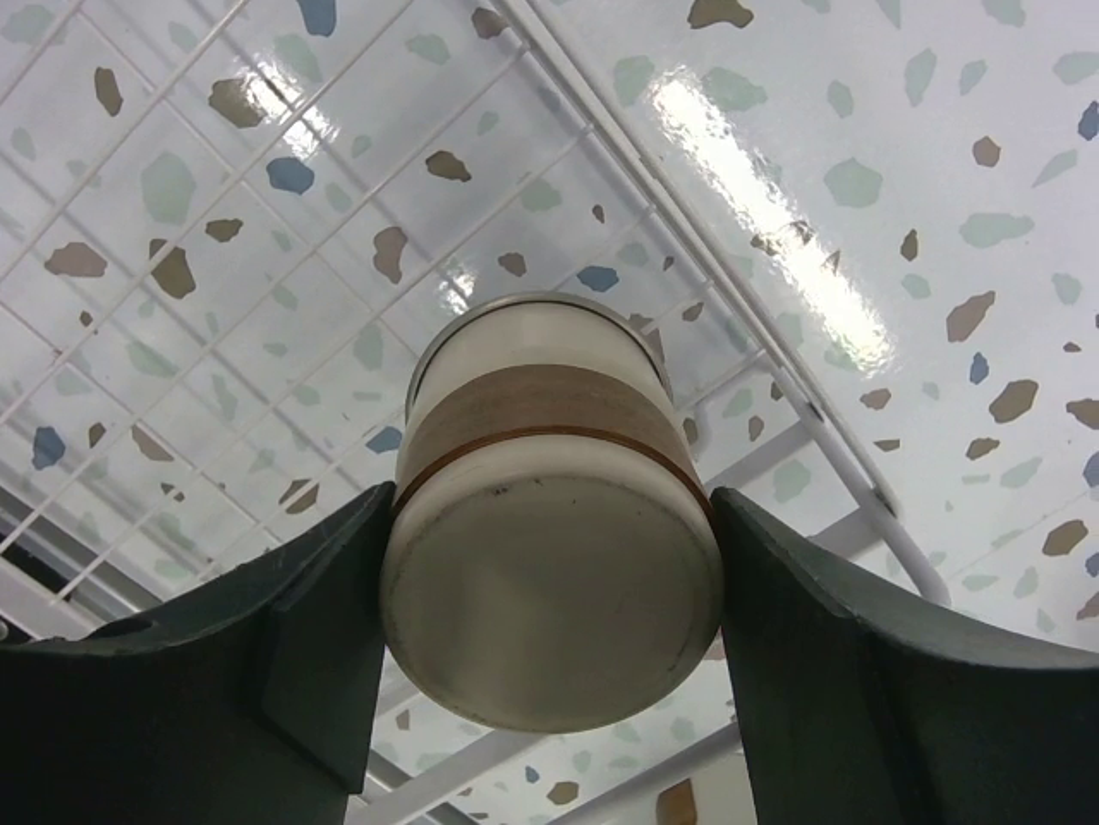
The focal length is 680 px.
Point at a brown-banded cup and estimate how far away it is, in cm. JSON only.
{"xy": [548, 452], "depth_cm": 11.1}
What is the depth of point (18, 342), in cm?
25.1
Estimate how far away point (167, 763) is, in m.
0.061
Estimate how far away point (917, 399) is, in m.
0.252
